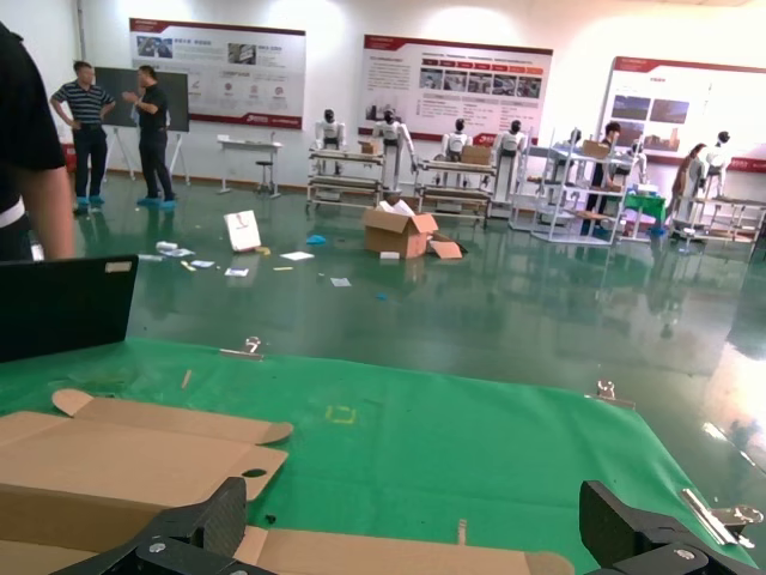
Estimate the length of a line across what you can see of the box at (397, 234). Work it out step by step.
True size ≈ 56.5 cm
Edges: (365, 232), (426, 236)
Size in pixels = √((426 − 365)² + (236 − 232)²) = 61 px
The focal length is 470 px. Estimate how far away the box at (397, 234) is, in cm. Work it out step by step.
Depth = focal length × true size / size in pixels = 470 × 56.5 / 61 = 435.3 cm
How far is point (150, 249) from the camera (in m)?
3.72
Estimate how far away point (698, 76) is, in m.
4.19
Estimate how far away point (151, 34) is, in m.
4.99
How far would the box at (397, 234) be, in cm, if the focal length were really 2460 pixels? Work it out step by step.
Depth = focal length × true size / size in pixels = 2460 × 56.5 / 61 = 2278.5 cm
